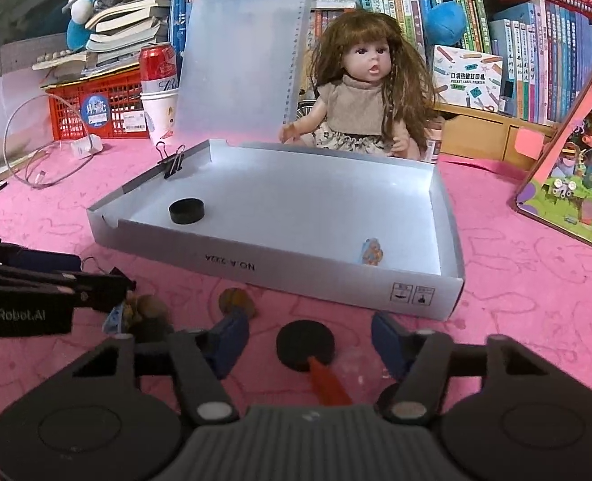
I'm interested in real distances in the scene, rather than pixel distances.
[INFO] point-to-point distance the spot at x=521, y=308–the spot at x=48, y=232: 447 mm
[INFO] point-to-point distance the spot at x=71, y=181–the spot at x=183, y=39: 319 mm
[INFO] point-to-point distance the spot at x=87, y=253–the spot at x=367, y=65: 391 mm
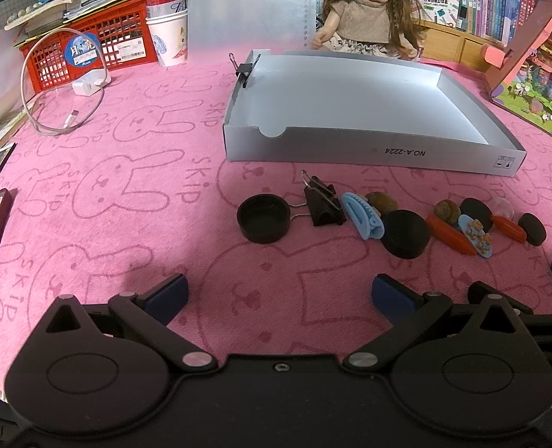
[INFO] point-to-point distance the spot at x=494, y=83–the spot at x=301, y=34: 350 mm
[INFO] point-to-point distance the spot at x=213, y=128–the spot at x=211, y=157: 49 mm
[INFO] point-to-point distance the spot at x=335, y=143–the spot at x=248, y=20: 339 mm
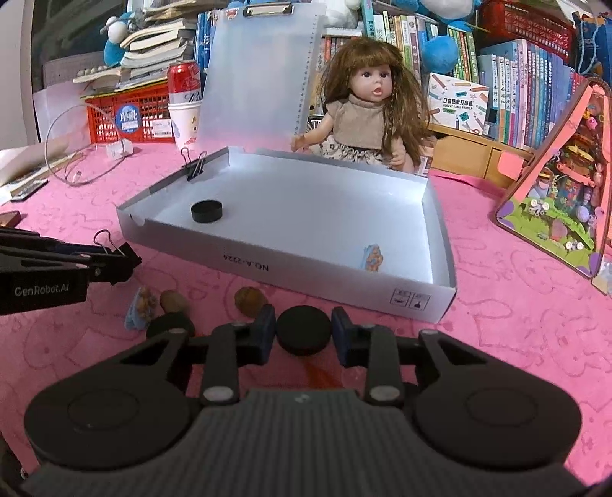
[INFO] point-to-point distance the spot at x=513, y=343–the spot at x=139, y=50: 814 mm
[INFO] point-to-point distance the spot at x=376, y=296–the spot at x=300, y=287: 55 mm
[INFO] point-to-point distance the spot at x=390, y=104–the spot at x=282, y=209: 250 mm
